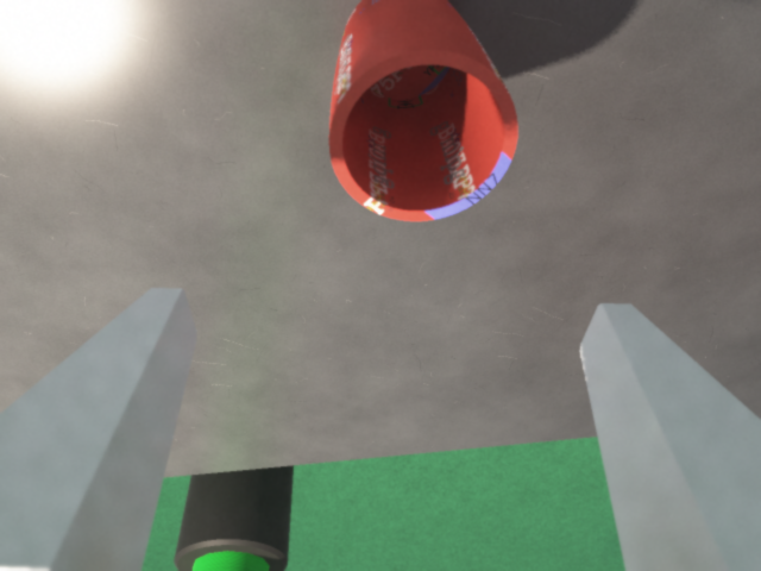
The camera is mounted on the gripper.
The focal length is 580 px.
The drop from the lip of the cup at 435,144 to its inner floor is 2.6 in.
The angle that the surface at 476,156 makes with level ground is 88°.
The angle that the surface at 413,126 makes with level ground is 85°.
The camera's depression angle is 47°.
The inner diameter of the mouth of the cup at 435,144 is 1.7 in.
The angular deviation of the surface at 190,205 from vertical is 90°.
